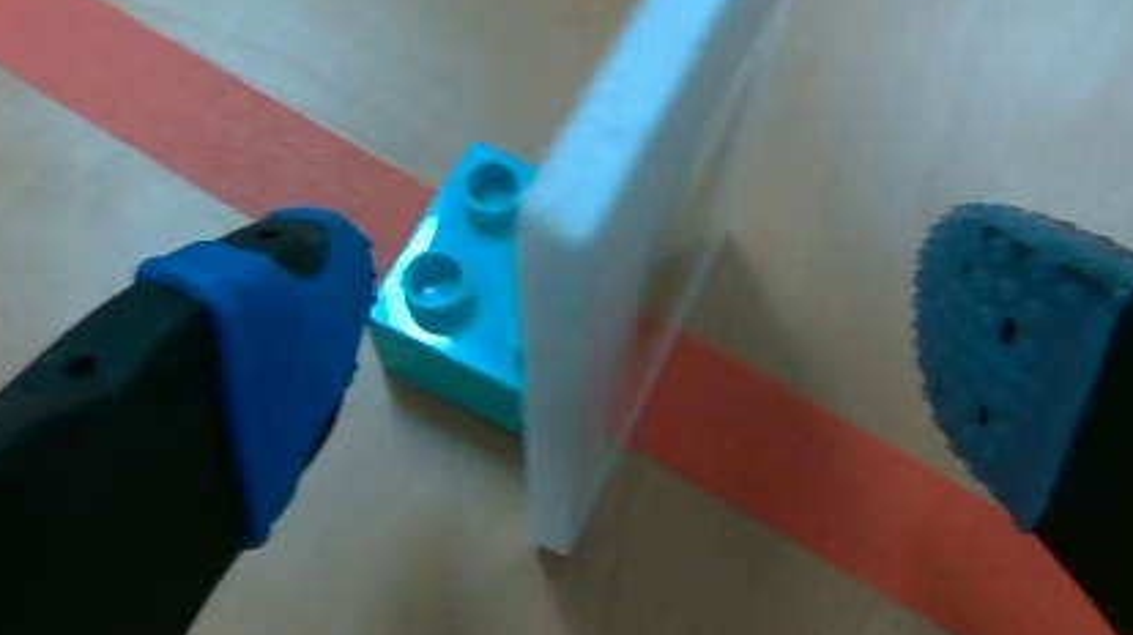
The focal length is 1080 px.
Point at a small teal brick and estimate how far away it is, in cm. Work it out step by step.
Pixel: (444, 321)
Edges: (445, 398), (454, 171)
Span in the image = √((454 − 445)² + (398 − 171)²) = 227 px
Actual span ≈ 3.2 cm
Depth = focal length × actual span / span in the image = 1080 × 3.2 / 227 = 15.2 cm
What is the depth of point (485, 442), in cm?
15.2
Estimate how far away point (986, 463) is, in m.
0.119
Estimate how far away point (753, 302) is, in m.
0.164
